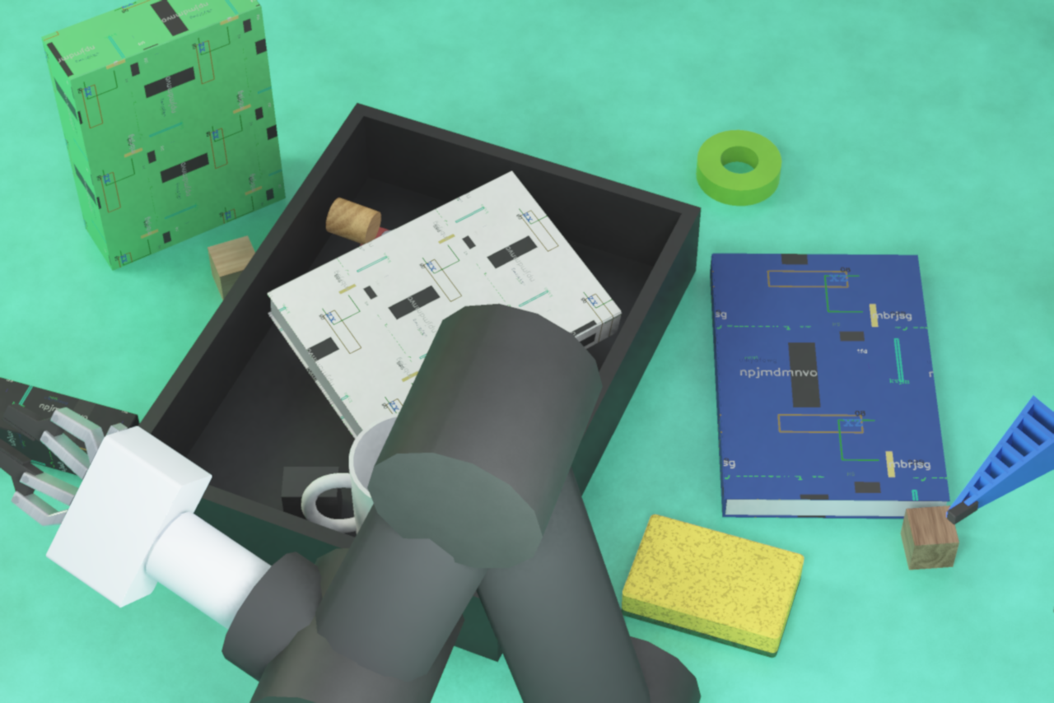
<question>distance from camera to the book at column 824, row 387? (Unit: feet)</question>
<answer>roughly 5.6 ft</answer>
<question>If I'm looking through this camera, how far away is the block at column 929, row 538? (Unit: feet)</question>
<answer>roughly 5.2 ft</answer>
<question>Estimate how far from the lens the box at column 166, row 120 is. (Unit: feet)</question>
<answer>roughly 5.6 ft</answer>
